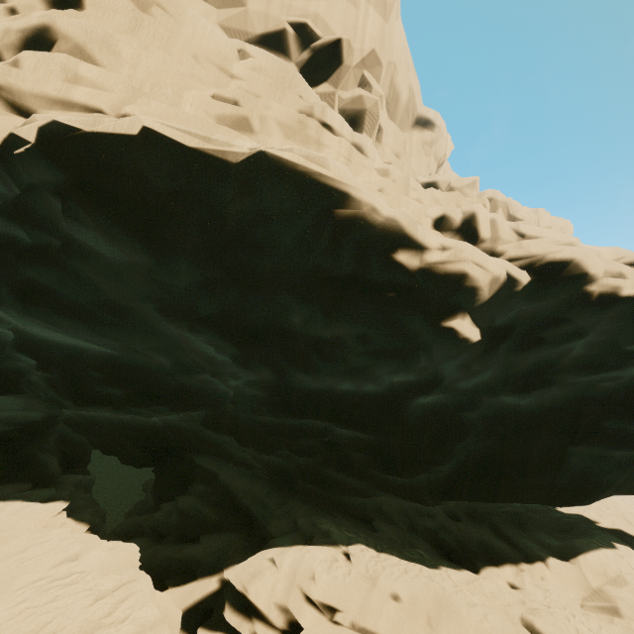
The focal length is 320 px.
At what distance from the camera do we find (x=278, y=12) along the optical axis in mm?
16547

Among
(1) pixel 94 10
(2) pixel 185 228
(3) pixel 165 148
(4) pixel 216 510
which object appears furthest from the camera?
(4) pixel 216 510

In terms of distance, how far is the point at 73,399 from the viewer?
412 inches

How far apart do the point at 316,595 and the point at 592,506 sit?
16.2m

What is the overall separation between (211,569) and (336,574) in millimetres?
3603

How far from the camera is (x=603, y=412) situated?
33.0 feet

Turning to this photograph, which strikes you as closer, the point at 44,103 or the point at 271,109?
the point at 44,103

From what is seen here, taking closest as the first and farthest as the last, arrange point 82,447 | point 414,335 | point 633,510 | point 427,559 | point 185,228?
1. point 185,228
2. point 414,335
3. point 427,559
4. point 82,447
5. point 633,510

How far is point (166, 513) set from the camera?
10938 mm

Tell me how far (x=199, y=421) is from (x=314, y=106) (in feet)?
38.3

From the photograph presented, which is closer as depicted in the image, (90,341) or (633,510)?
(90,341)

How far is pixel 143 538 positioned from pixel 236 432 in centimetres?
414

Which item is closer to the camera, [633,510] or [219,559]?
[219,559]

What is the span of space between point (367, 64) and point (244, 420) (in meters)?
20.0

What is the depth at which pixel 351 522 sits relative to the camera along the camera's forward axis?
11.6 metres

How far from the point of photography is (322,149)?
955cm

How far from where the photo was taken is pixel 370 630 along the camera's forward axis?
6273mm

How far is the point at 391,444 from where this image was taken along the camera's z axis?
31.1ft

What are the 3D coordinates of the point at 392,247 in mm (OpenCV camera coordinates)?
(1445, -1331, 6043)

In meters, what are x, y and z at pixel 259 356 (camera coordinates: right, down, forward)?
(-1.45, 0.98, 7.93)

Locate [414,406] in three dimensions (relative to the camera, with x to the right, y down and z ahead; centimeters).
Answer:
(295, 271, 959)

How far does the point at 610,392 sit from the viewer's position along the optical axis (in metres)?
9.86

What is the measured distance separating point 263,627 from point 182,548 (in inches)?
151
